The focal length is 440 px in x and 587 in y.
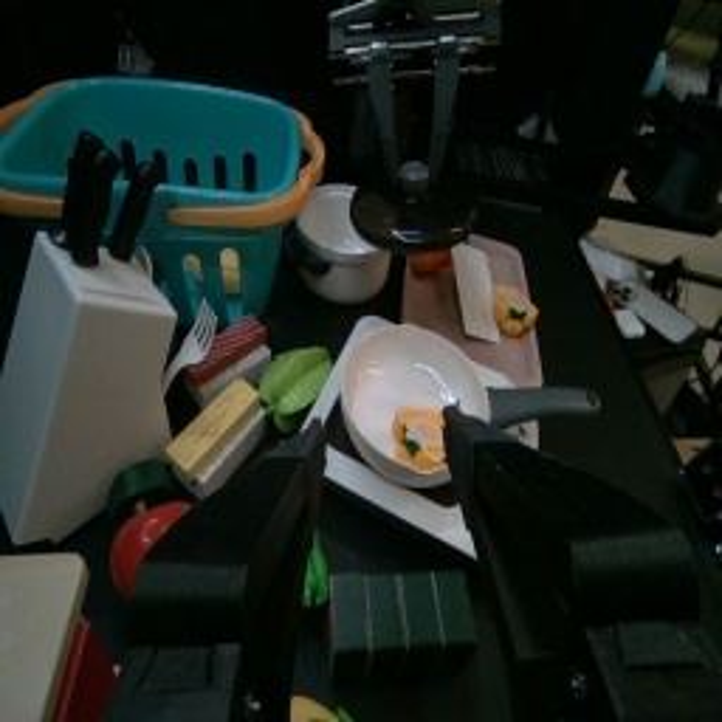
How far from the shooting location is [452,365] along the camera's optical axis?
381mm

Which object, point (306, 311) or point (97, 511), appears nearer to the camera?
point (97, 511)

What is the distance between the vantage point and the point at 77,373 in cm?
26.7

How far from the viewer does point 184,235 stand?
364 millimetres

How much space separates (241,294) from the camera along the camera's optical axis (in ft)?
1.38

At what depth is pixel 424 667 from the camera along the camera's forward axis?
270 mm

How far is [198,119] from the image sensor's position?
492mm

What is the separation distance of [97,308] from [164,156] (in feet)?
0.96

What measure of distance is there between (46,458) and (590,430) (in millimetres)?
444

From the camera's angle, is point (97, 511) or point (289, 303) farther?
point (289, 303)

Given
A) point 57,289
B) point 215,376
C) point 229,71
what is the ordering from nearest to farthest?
point 57,289
point 215,376
point 229,71

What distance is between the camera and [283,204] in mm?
364

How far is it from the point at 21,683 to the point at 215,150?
1.422 feet

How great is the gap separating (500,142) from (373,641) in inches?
24.97

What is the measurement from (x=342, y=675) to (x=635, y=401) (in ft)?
1.21

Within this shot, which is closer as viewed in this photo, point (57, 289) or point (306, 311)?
point (57, 289)

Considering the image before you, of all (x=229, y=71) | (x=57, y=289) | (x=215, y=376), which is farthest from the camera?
(x=229, y=71)

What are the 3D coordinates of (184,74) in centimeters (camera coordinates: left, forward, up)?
(27.3, 67.4, 33.4)

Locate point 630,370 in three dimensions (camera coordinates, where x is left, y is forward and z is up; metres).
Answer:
(-0.294, 0.482, -0.005)

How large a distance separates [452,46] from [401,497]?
25.3 centimetres

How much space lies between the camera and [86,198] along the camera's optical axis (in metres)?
0.26

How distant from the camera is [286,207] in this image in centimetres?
36.6

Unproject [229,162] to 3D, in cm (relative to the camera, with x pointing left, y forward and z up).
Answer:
(15.2, 50.6, 17.4)
